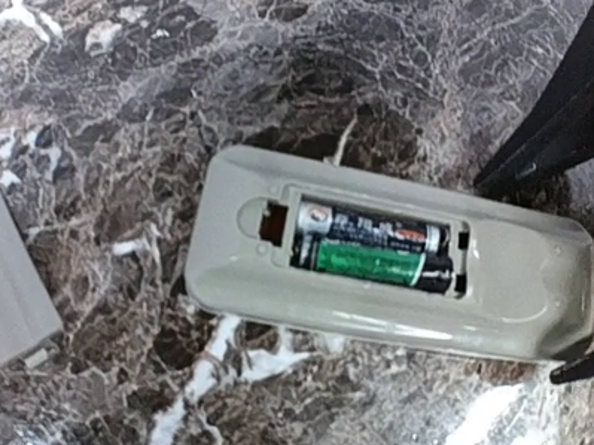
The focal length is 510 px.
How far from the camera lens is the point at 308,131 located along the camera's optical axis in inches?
6.78

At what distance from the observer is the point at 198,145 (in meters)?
0.165

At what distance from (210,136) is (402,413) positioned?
0.355ft

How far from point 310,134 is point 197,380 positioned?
0.088m

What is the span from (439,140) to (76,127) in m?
0.128

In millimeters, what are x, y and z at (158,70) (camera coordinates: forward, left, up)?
(171, 49, 54)

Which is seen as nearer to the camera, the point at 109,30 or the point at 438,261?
the point at 438,261

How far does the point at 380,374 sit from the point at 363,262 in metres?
0.039

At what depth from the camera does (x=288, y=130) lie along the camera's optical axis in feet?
0.562

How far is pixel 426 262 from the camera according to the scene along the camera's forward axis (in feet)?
0.459

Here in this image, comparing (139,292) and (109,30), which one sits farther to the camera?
(109,30)

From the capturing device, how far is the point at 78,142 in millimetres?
159

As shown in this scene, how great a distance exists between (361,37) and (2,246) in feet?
0.486

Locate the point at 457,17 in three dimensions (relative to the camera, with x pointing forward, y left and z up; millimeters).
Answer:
(200, -69, 87)

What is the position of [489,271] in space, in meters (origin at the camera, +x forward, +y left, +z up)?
(0.142, -0.056, -0.015)

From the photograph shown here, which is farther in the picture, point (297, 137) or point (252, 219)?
point (297, 137)

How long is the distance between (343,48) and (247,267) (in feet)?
0.321

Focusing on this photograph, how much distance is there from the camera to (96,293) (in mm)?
146

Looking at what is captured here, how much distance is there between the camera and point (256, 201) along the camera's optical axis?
0.457ft

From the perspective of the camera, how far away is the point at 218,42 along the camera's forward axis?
7.02 inches

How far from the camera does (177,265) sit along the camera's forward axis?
152 millimetres
